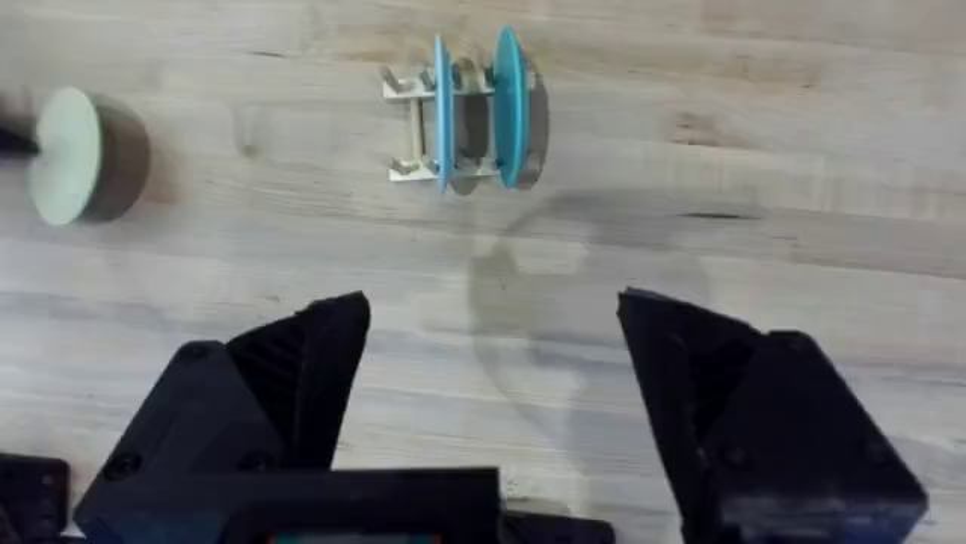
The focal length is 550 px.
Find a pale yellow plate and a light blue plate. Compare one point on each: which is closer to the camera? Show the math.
Pale yellow plate: pixel (65, 166), depth ≈ 48.0 cm
Light blue plate: pixel (444, 68), depth ≈ 36.8 cm
Compare the depths: 36.8 < 48.0
Closer to the camera: light blue plate
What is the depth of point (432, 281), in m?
0.483
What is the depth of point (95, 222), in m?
0.491
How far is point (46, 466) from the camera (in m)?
0.496
